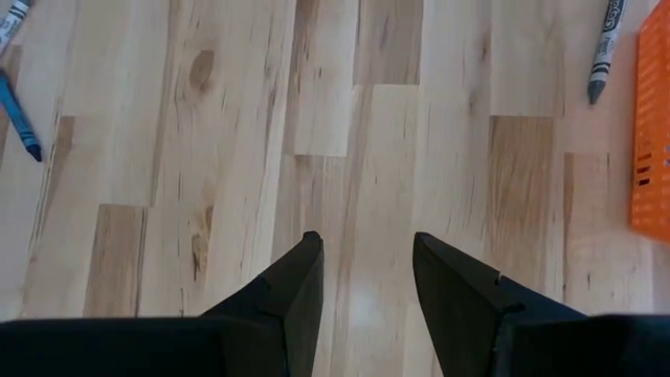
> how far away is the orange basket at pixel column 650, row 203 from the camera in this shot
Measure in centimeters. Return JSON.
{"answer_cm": 17.7}
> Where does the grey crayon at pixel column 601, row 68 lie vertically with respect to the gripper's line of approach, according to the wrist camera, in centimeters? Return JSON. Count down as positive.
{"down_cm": -5.2}
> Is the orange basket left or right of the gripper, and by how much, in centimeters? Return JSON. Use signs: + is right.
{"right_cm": 15.2}
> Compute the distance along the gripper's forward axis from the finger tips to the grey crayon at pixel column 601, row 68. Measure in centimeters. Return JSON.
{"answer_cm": 11.8}
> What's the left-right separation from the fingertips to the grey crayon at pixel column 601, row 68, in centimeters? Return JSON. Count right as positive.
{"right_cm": 14.5}
